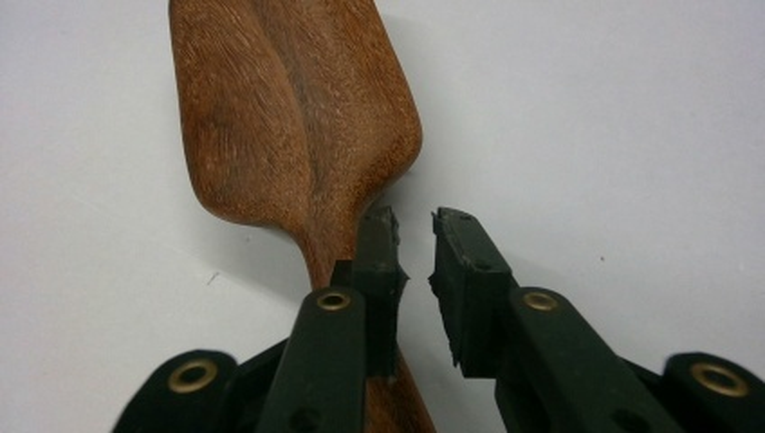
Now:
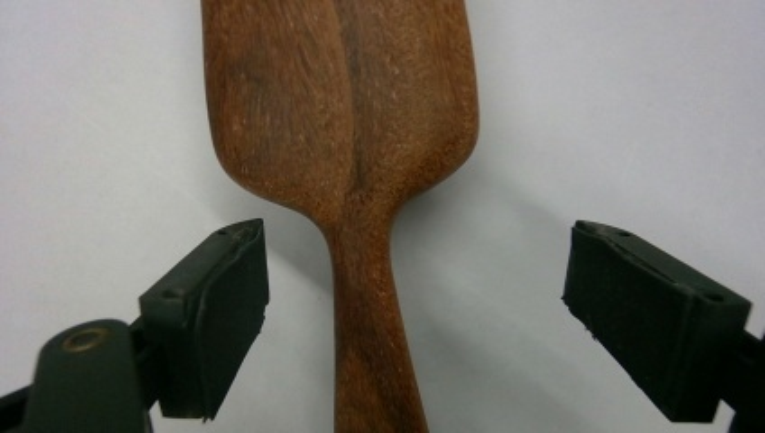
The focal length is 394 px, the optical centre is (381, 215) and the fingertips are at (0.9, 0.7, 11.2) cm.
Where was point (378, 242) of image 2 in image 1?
[345, 236]
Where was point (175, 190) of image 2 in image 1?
[168, 249]
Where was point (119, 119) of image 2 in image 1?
[117, 200]
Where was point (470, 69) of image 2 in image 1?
[402, 84]
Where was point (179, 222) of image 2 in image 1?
[172, 277]
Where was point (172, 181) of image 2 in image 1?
[165, 242]
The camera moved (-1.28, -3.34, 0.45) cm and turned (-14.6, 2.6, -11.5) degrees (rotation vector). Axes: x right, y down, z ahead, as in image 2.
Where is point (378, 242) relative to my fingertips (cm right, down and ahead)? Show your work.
Match in image 1: (345, 236)
Lens distortion: small
Without the rotation = (345, 236) rotated by (14.6, -2.6, 11.5) degrees = (333, 125)
Disparity in y = 125 - 242 = -117 px
Pixels from centre = 125 - 215 = -90 px
Depth = (focal length * move down - pixels from centre * move ahead) / disparity = (394 * (-3.34) - (-90) * 0.45) / (-117) = (-1315.96 - (-40.5)) / (-117) = -1275.46 / (-117) = 10.9 cm
Right of the camera = (x - centre x) * depth / focal length = (378 - 381) * 10.9 / 394 = -0.1 cm
Down from the camera = (y - centre y) * depth / focal length = (242 - 215) * 10.9 / 394 = 0.7 cm
From the fingertips = (right, down, depth) - fingertips = (-0.1, 0.7, 10.9) - (0.9, 0.7, 11.2) = (-1.0, 0.0, -0.3) cm
Between the fingers? yes
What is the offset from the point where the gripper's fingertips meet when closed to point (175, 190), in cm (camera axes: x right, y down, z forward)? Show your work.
Match in image 1: (168, 249)
Lens distortion: small
Without the rotation = (168, 249) rotated by (14.6, -2.6, 11.5) degrees = (146, 100)
Disparity in y = 100 - 190 = -90 px
Pixels from centre = 100 - 215 = -115 px
Depth = (focal length * move down - pixels from centre * move ahead) / disparity = (394 * (-3.34) - (-115) * 0.45) / (-90) = (-1315.96 - (-51.75)) / (-90) = -1264.21 / (-90) = 14.0 cm
Right of the camera = (x - centre x) * depth / focal length = (175 - 381) * 14.0 / 394 = -7.3 cm
Down from the camera = (y - centre y) * depth / focal length = (190 - 215) * 14.0 / 394 = -0.9 cm
From the fingertips = (right, down, depth) - fingertips = (-7.3, -0.9, 14.0) - (0.9, 0.7, 11.2) = (-8.2, -1.6, 2.8) cm
Between the fingers? no
